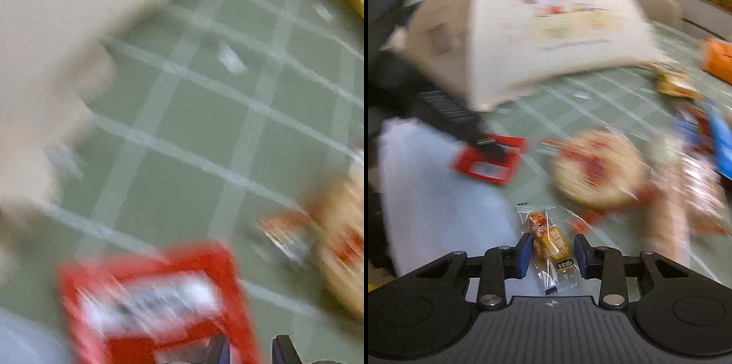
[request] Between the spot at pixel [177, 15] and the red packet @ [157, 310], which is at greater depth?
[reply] The spot at pixel [177, 15].
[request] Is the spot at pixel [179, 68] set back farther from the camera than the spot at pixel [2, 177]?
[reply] Yes.
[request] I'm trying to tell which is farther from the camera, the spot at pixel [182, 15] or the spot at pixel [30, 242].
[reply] The spot at pixel [182, 15].
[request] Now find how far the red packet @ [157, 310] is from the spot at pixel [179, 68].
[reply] 0.129m.
